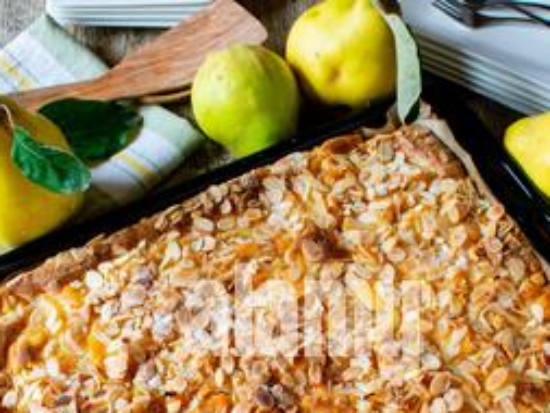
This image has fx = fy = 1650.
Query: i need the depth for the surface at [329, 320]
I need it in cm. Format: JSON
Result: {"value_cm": 93.0}
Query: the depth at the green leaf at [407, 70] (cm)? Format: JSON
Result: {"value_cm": 98.6}
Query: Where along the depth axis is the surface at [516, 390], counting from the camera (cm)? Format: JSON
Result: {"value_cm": 90.3}
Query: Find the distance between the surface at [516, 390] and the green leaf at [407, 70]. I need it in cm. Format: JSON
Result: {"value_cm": 21.3}
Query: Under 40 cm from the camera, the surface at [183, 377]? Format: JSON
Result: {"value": false}
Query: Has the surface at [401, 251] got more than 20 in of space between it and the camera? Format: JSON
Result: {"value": true}
